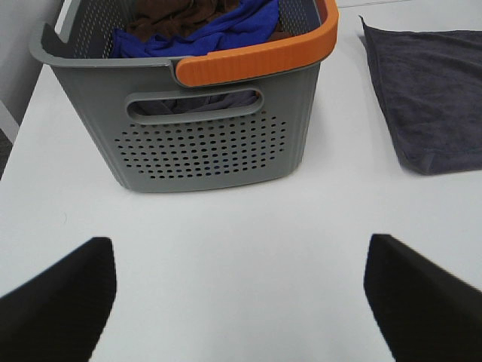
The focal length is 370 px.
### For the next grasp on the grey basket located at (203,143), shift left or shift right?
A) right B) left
B)

